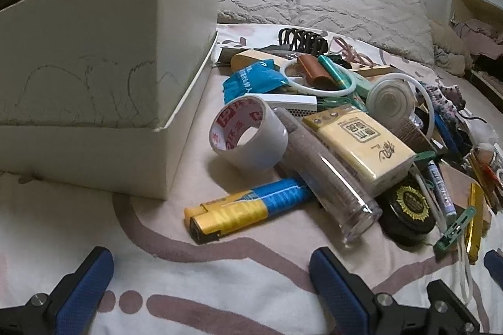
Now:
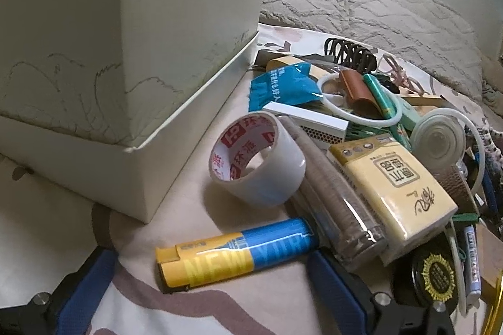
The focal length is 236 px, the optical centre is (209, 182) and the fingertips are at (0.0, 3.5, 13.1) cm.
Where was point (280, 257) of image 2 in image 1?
[286, 204]
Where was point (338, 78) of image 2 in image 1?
[297, 62]
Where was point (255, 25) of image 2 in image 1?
[214, 27]
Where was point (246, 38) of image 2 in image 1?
[210, 39]
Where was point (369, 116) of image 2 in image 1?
[327, 89]
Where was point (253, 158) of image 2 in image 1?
[243, 135]
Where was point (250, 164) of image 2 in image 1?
[241, 139]
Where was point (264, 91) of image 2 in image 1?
[236, 87]
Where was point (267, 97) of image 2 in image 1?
[240, 91]
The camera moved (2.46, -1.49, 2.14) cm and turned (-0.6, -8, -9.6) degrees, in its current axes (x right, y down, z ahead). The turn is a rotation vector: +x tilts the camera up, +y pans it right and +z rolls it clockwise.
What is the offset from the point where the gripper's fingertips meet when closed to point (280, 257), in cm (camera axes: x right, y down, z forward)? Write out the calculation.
Match in image 1: (286, 204)
Lens distortion: too large to triangulate
Depth ~ 9.9 cm
Right of the camera ~ 3.2 cm
Down from the camera ~ 3.4 cm
From the fingertips = (right, down, depth) - fingertips = (3.2, 3.4, 9.9) - (0.0, 3.5, 13.1) = (3.2, -0.1, -3.2) cm
Between the fingers? maybe
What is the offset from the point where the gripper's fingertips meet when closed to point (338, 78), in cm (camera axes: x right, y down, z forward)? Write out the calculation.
Match in image 1: (297, 62)
Lens distortion: too large to triangulate
Depth ~ 18.0 cm
Right of the camera ~ 12.1 cm
Down from the camera ~ -9.8 cm
From the fingertips = (right, down, depth) - fingertips = (12.1, -9.8, 18.0) - (0.0, 3.5, 13.1) = (12.1, -13.3, 4.9) cm
Between the fingers? no
